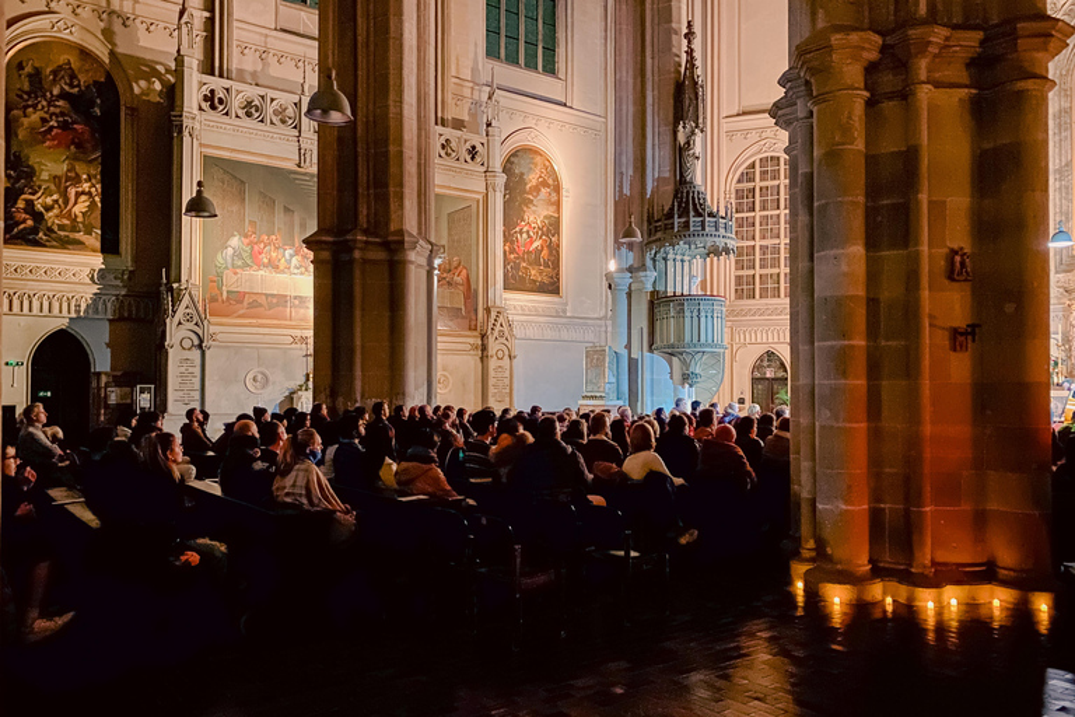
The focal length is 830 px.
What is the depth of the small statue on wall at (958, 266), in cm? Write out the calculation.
Endpoints: (960, 247), (960, 282)
Real size ≈ 25.8 cm
Size in the image = 282 − 247 = 35 px
Depth = focal length × real size / size in the image = 830 × 25.8 / 35 = 611.8 cm
